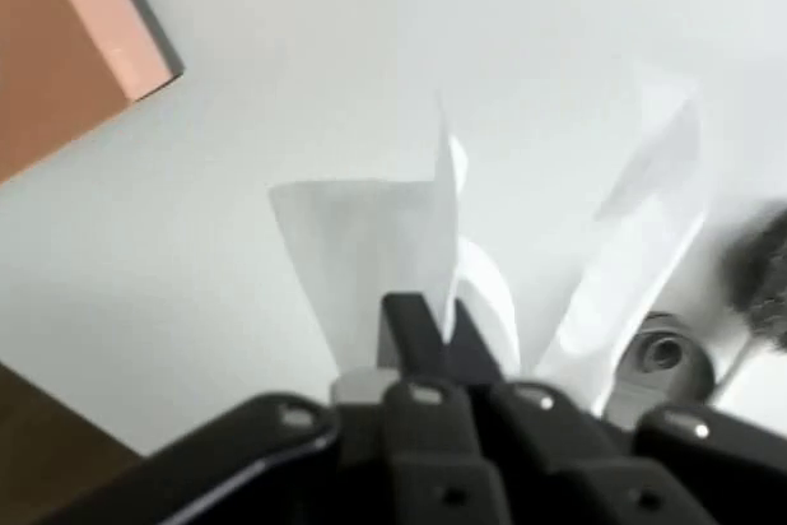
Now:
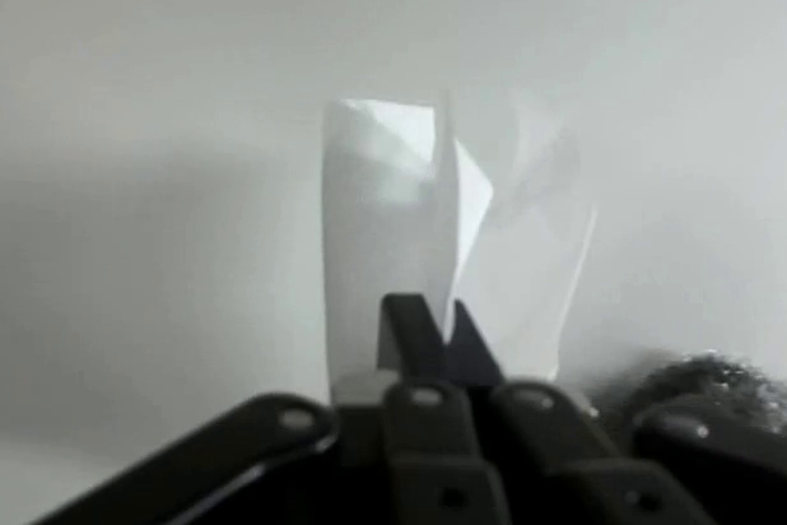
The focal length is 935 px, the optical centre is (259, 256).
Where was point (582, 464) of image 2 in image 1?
on the gripper
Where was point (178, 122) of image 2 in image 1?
[354, 89]
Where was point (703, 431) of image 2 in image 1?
on the gripper
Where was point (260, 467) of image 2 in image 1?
on the gripper
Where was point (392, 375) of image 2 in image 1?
on the gripper
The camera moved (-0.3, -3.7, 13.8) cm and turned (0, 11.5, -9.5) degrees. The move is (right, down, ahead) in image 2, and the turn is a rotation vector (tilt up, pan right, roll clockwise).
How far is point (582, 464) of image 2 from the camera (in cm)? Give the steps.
Same point in image 1: it moves with the camera, so can't triangulate
Estimated depth ≈ 10.6 cm
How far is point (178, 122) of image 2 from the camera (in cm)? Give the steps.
Same point in image 1: (354, 89)
Lens distortion: small
Corrected for the turn = (354, 89) rotated by (0, -11.5, 9.5) degrees = (193, 92)
Parallax in y = 92 − 122 = -30 px
Pixels from centre = 92 − 256 = -164 px
Depth = (focal length × move down − pixels from centre × move ahead) ÷ parallax = (935 × (-3.7) − (-164) × 13.8) ÷ (-30) = (-3459.5 − (-2263.2)) ÷ (-30) = -1196.3 ÷ (-30) = 39.9 cm
